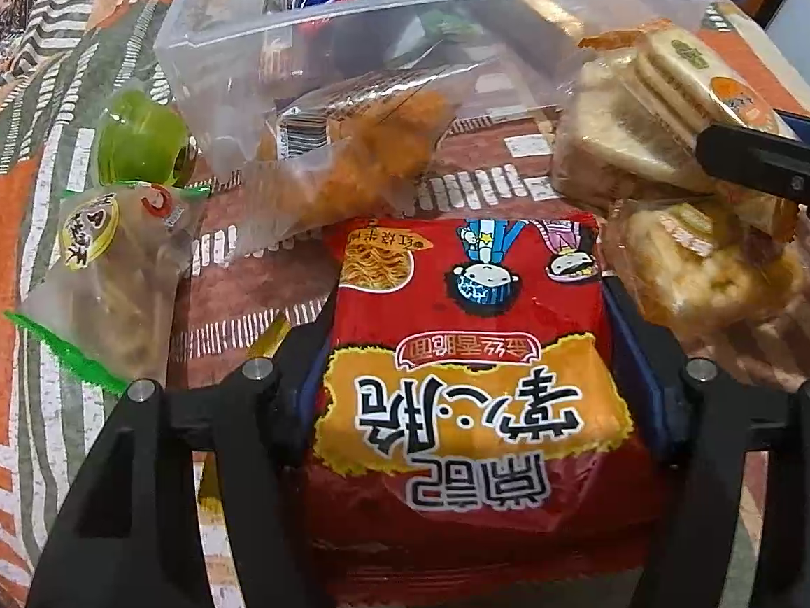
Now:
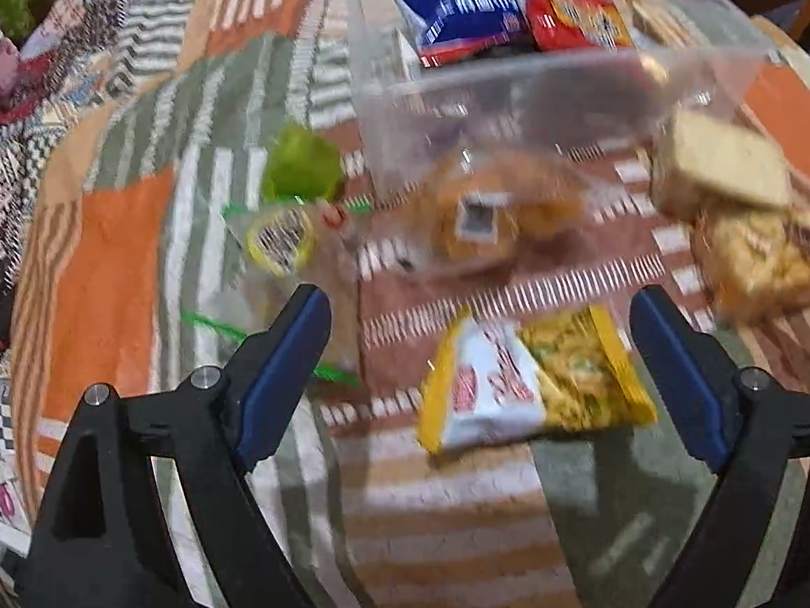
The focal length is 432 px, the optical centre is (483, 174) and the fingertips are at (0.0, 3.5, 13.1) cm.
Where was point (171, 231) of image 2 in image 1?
[30, 219]
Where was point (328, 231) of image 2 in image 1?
[148, 219]
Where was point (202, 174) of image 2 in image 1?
[62, 156]
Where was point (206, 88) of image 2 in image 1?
[80, 63]
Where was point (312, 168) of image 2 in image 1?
[146, 144]
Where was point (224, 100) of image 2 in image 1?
[93, 74]
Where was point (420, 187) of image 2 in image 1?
[256, 157]
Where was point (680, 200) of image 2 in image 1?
[588, 183]
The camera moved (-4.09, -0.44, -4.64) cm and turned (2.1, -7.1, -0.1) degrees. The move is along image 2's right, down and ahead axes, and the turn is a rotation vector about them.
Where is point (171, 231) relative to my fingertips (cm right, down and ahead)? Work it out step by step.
Same point in image 1: (30, 219)
Lens distortion: too large to triangulate
Depth by eye: about 20.6 cm
Right of the camera: about -18.6 cm
Down from the camera: about 3.4 cm
From the fingertips = (right, down, depth) - fingertips = (-18.6, 3.4, 20.6) - (0.0, 3.5, 13.1) = (-18.6, -0.1, 7.5) cm
Between the fingers? no
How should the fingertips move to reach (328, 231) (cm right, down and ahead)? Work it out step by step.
Same point in image 1: (148, 219)
Lens distortion: too large to triangulate
Depth by eye: about 18.4 cm
Right of the camera: about -7.0 cm
Down from the camera: about 2.6 cm
From the fingertips = (right, down, depth) - fingertips = (-7.0, 2.6, 18.4) - (0.0, 3.5, 13.1) = (-7.0, -0.9, 5.3) cm
Between the fingers? no
